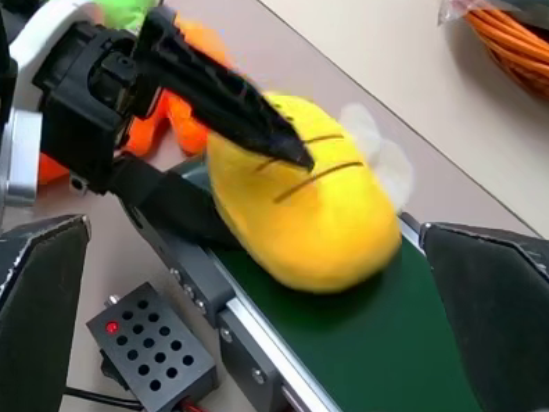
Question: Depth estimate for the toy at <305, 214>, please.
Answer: about 240 mm

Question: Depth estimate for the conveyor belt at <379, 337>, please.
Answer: about 240 mm

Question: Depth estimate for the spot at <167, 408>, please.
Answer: about 252 mm

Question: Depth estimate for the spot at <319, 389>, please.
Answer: about 225 mm

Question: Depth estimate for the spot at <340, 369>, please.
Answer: about 231 mm

